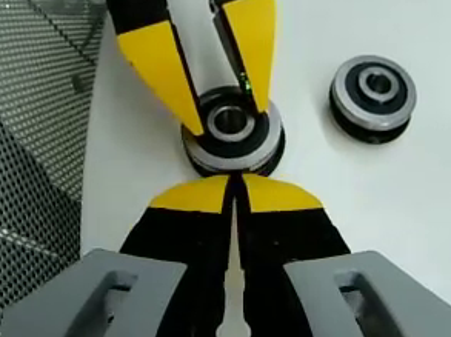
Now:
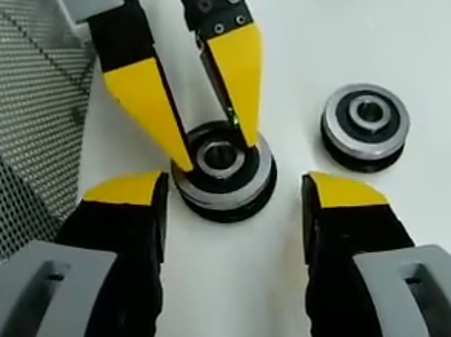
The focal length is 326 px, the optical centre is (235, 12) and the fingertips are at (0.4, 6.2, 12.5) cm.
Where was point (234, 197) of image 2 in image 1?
[244, 162]
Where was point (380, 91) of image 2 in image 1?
[389, 64]
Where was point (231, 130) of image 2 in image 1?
[243, 95]
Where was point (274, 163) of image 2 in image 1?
[283, 130]
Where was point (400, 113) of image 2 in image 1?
[408, 86]
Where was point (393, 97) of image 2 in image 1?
[401, 71]
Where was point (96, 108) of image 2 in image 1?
[106, 71]
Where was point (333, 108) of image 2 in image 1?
[342, 78]
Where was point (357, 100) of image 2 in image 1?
[367, 72]
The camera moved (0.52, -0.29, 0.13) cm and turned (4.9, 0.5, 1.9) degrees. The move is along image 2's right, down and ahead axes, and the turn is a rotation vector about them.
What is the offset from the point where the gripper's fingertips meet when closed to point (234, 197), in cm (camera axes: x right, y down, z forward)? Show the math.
Same point in image 1: (244, 162)
Lens distortion: too large to triangulate
Depth by eye ~ 11.1 cm
Right of the camera ~ 0.0 cm
Down from the camera ~ 7.1 cm
From the fingertips = (right, down, depth) - fingertips = (0.0, 7.1, 11.1) - (0.4, 6.2, 12.5) = (-0.4, 0.9, -1.4) cm
Between the fingers? yes
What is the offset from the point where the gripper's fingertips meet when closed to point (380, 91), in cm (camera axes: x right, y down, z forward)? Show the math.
Same point in image 1: (389, 64)
Lens distortion: large, but it mostly cancels out here
Corrected for the turn = (389, 64) rotated by (-4.9, -0.5, -1.9) degrees = (390, 88)
Disparity in x = 390 - 380 = 10 px
Pixels from centre = 390 - 235 = 155 px
Depth = (focal length * move right - pixels from centre * move ahead) / disparity = (326 * 0.52 - 155 * 0.13) / 10 = (169.52 - 20.15) / 10 = 149.37 / 10 = 14.9 cm
Right of the camera ~ 7.4 cm
Down from the camera ~ 4.0 cm
From the fingertips = (right, down, depth) - fingertips = (7.4, 4.0, 14.9) - (0.4, 6.2, 12.5) = (7.0, -2.2, 2.4) cm
Between the fingers? no
